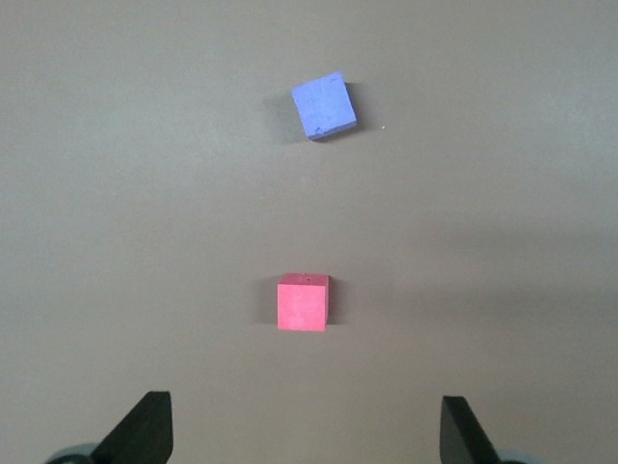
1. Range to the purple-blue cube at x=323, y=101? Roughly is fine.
52 cm
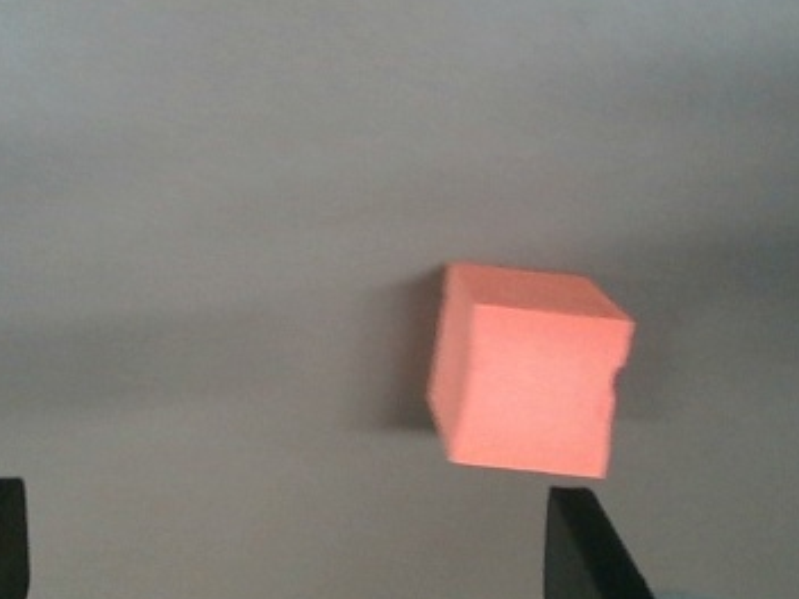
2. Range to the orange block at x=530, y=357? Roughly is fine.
32 cm
